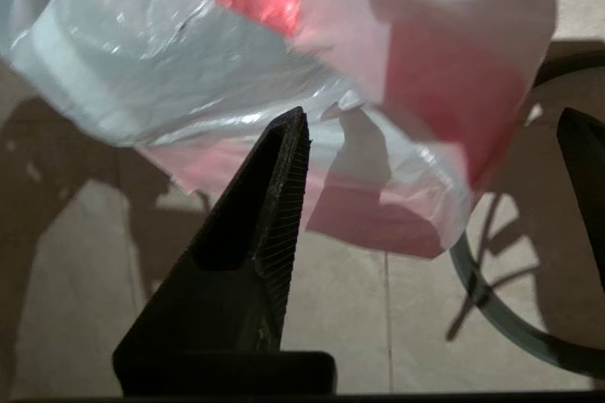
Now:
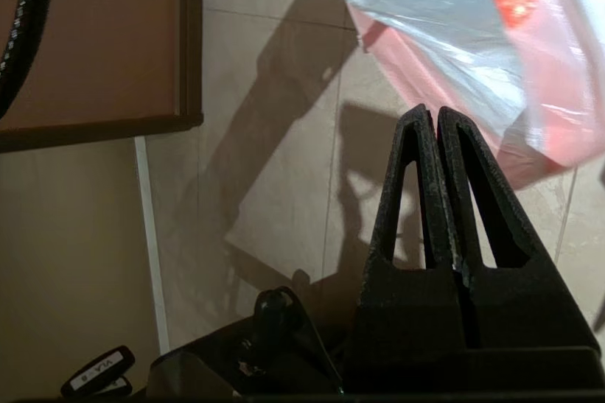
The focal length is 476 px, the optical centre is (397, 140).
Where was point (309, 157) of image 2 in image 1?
[103, 275]
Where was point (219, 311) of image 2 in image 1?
out of view
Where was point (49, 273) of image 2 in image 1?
out of view
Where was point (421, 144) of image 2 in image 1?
on the gripper
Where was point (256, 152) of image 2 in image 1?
[35, 283]
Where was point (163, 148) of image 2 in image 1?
out of view
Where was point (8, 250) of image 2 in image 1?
out of view
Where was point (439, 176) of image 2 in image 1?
on the gripper
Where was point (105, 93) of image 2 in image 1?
out of view
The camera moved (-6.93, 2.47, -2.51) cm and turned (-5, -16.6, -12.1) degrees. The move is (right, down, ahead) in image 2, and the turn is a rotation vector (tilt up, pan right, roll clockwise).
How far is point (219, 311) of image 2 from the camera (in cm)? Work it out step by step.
In image 1: out of view, so can't triangulate
Depth: about 84.7 cm
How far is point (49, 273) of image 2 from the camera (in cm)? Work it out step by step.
In image 1: out of view, so can't triangulate
Depth: about 83.1 cm
